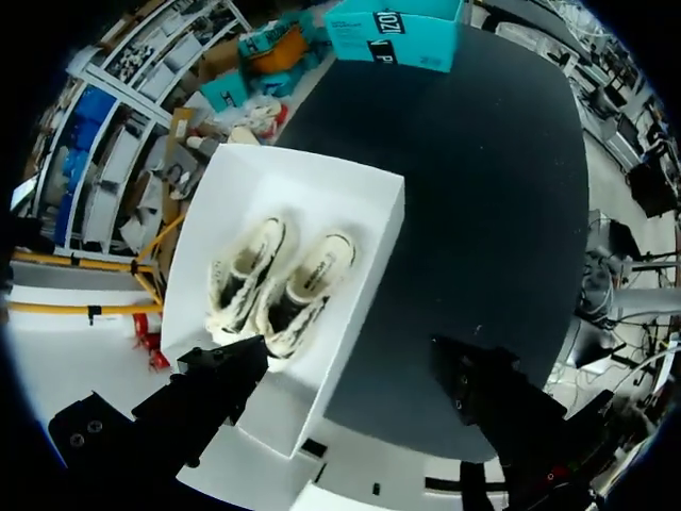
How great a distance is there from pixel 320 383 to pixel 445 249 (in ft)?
0.996

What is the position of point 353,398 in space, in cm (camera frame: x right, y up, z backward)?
(1.3, -23.6, -33.5)

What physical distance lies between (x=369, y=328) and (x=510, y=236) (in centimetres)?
27.9

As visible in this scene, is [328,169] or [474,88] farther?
[474,88]

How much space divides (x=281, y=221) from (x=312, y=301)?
0.151 m

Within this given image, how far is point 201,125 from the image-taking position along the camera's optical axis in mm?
1281

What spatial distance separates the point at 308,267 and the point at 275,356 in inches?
5.80

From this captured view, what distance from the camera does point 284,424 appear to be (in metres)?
0.275

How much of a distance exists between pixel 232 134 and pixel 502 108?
1.469 meters

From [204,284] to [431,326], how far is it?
1.322 ft

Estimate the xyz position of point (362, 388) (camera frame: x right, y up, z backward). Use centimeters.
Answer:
(2.7, -21.2, -33.4)

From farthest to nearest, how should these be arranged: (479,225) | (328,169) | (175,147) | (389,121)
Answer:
(175,147) > (389,121) > (479,225) > (328,169)

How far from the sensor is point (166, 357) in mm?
278

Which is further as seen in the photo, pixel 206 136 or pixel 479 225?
pixel 206 136

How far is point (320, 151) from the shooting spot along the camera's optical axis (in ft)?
1.291

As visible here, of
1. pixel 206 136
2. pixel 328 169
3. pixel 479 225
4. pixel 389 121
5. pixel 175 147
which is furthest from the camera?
pixel 206 136

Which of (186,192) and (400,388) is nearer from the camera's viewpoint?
(400,388)

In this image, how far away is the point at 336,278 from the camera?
1.048 ft

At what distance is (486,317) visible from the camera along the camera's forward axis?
298mm

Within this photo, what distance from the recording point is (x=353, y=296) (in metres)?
0.349

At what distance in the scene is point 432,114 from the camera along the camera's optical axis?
34.7cm

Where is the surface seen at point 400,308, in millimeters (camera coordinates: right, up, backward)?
(84, -72, -334)

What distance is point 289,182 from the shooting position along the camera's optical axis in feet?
1.275
